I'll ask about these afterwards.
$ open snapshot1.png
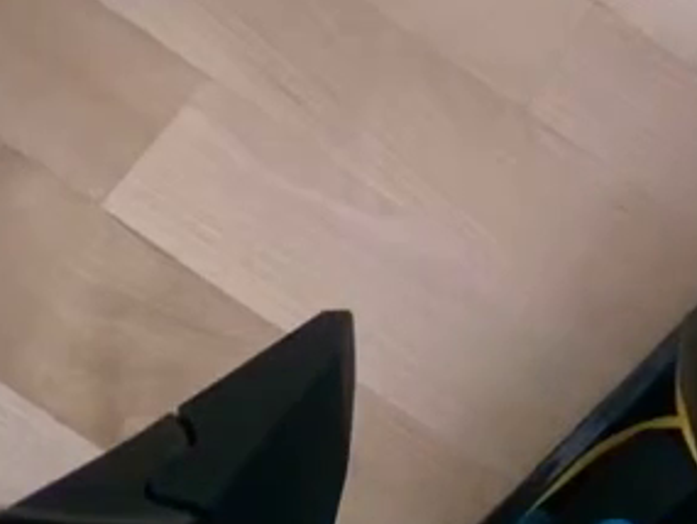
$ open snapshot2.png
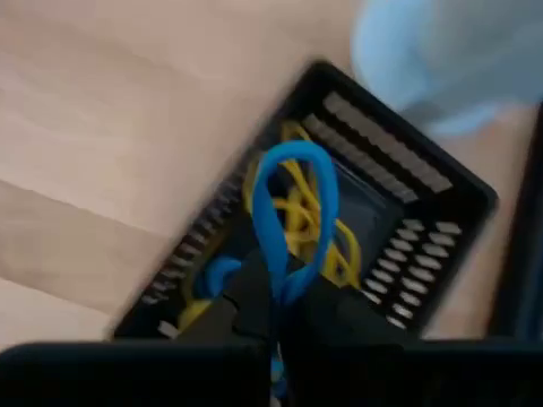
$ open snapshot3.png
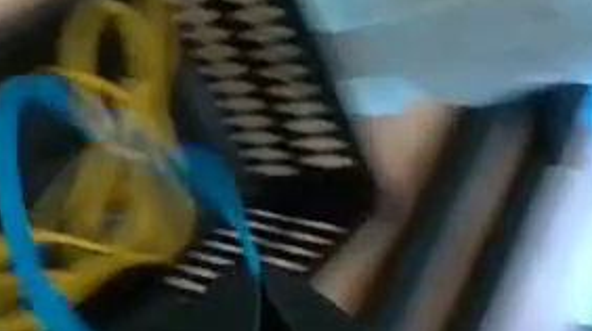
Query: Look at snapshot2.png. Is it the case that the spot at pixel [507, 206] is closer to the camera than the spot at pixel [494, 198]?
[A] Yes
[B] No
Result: B
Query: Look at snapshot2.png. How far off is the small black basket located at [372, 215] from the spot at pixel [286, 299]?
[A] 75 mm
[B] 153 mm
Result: B
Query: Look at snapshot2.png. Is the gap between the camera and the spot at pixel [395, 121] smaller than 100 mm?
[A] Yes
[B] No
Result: B
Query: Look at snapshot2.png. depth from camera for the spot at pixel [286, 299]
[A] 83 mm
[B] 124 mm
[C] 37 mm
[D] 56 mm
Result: A
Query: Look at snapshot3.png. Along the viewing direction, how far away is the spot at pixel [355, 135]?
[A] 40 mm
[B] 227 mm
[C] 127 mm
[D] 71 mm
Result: B
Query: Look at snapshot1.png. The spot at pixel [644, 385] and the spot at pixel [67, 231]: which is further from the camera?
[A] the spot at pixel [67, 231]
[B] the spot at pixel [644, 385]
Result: A
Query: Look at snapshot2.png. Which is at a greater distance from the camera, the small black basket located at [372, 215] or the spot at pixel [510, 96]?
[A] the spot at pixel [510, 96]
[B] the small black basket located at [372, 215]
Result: B
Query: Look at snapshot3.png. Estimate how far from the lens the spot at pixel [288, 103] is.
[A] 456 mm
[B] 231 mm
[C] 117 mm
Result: B
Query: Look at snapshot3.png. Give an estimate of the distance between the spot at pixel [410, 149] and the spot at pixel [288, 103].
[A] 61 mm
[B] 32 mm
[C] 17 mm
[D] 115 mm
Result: D
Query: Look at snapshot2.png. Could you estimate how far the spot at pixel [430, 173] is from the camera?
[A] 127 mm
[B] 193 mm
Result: B
